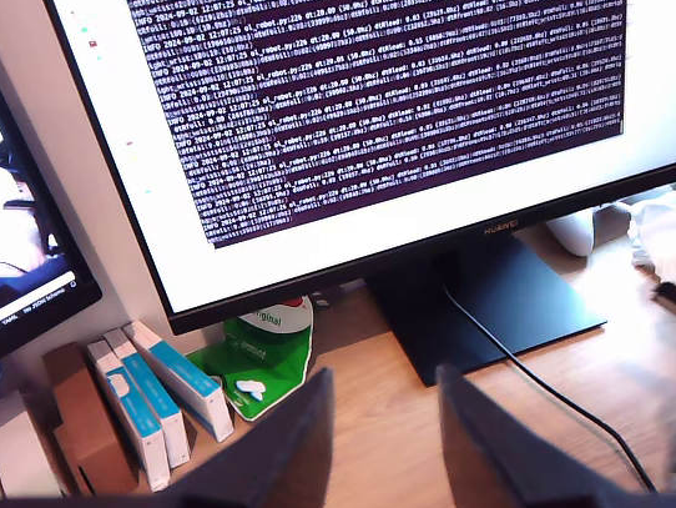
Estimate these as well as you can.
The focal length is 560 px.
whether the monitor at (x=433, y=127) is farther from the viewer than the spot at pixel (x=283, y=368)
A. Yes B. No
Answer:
B.
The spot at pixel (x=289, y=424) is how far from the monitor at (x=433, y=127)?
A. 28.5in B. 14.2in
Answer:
B.
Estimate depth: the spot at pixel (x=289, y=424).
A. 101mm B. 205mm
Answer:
A.
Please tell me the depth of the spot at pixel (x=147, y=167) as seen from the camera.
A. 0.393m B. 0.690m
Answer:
A.
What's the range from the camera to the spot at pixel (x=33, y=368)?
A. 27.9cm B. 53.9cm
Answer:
B.
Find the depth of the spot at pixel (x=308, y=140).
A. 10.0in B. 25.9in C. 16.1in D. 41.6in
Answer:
C.
